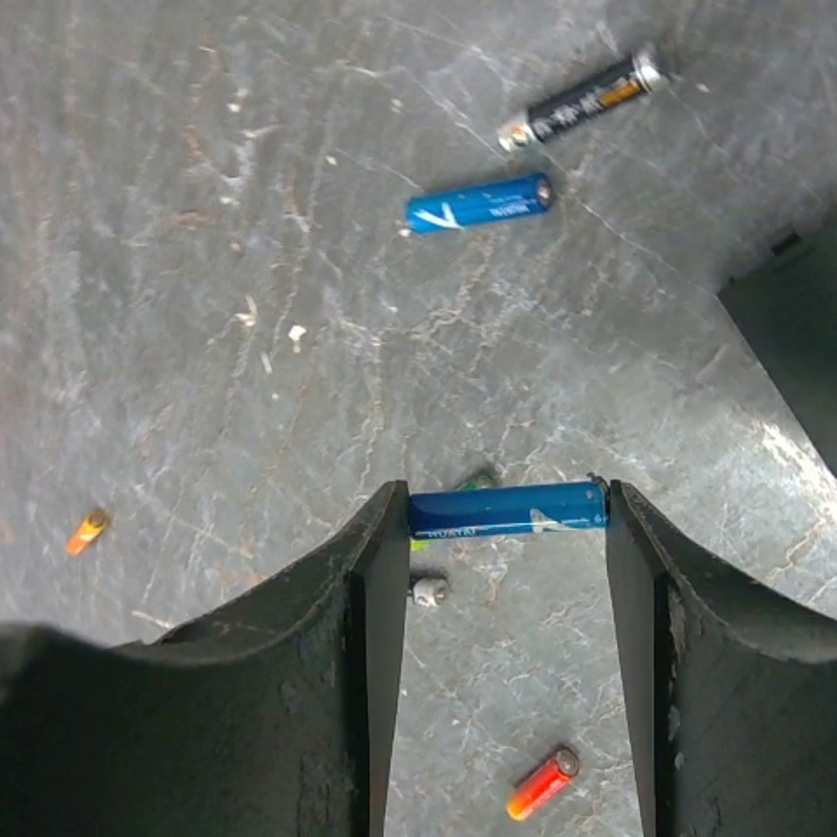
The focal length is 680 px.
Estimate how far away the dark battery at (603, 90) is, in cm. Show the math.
Real size ≈ 4.2 cm
Edges: (500, 143), (661, 62)
Apparent size = √((661 − 500)² + (143 − 62)²) = 180 px
Distance from the camera = focal length × real size ÷ apparent size = 680 × 4.2 ÷ 180 = 15.9 cm
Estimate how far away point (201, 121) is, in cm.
22.7
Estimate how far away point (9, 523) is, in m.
0.442
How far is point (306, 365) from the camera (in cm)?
24.4
